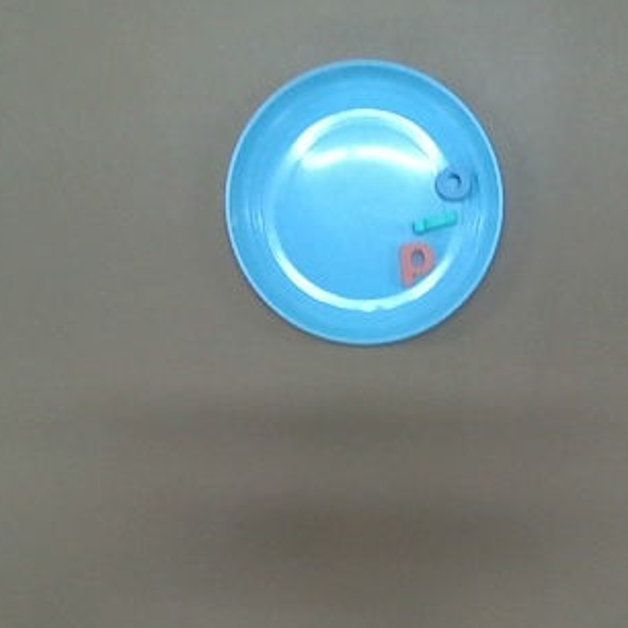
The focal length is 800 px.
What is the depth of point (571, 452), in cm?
62.3
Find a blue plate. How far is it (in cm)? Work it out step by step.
Position in the image: (366, 198)
Edge pixels: (364, 62), (364, 343)
Size in the image = 343 - 62 = 281 px
Physical size ~ 19.8 cm
Distance = focal length * physical size / size in the image = 800 * 19.8 / 281 = 56.4 cm
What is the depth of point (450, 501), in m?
0.631
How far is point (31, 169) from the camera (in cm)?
58.7
